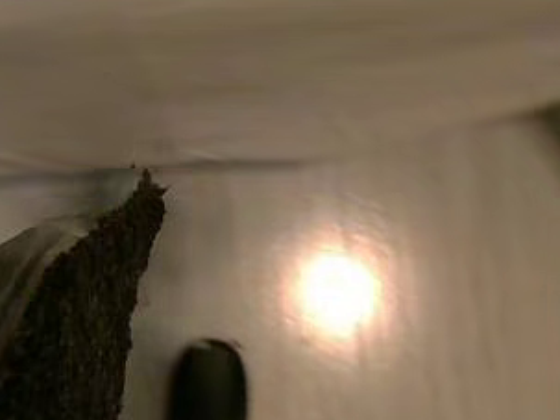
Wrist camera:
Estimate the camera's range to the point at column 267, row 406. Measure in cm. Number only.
63.9
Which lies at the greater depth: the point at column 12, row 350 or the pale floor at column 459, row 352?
pale floor at column 459, row 352
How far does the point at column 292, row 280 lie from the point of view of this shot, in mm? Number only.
650
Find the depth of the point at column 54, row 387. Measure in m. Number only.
0.077
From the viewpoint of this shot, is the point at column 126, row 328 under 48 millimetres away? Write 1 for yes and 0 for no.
0
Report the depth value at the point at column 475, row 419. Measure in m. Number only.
0.643
